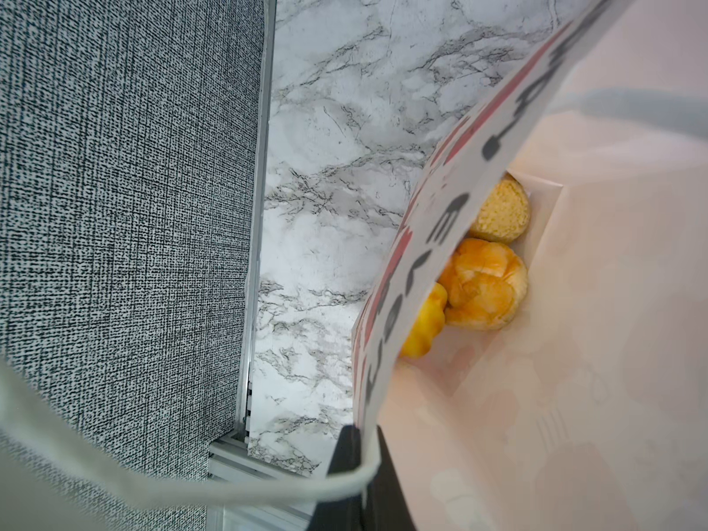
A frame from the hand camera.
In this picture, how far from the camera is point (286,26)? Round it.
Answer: About 0.40 meters from the camera.
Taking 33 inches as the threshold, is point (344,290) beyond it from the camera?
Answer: No.
